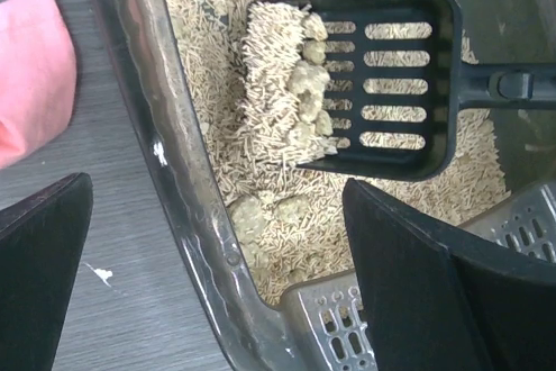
the black scoop handle at (530, 87) L/R of the fingertips:
right
the black scoop handle at (530, 87) along-axis offset from the jaw tips:
0.063m
